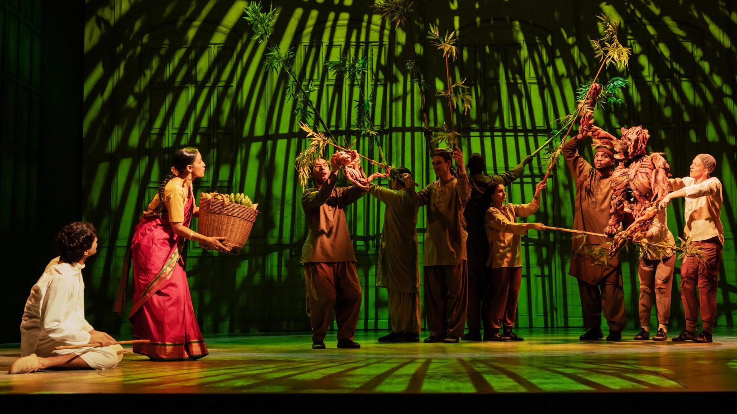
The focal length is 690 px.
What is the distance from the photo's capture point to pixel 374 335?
672 cm

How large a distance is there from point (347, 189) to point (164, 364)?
85.7 inches

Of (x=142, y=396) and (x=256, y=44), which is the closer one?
(x=142, y=396)

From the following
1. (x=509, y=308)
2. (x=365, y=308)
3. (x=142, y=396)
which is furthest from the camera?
(x=365, y=308)

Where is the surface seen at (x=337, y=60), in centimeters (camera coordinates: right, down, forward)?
(-36, -172, 803)

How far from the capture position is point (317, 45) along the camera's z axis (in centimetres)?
813

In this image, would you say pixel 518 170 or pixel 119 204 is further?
pixel 119 204

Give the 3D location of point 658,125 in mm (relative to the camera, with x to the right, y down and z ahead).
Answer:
(3338, -940, 7918)

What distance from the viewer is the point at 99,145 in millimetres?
8031

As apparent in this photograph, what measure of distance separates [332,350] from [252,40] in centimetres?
457

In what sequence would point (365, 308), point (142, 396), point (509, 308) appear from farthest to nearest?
1. point (365, 308)
2. point (509, 308)
3. point (142, 396)

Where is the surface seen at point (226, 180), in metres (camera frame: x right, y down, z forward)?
(-1.64, -0.30, 7.90)

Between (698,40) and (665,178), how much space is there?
3720mm

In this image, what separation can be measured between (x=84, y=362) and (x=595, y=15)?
687cm

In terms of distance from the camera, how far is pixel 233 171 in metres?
7.91

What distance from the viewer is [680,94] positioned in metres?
7.98

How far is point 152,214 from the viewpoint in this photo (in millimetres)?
4129

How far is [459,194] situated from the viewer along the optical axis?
17.6 ft

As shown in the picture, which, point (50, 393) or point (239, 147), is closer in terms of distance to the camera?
point (50, 393)

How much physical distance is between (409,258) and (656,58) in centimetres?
438

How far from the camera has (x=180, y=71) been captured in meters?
8.12

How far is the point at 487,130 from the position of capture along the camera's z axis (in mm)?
7973

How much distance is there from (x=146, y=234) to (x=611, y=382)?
2716mm
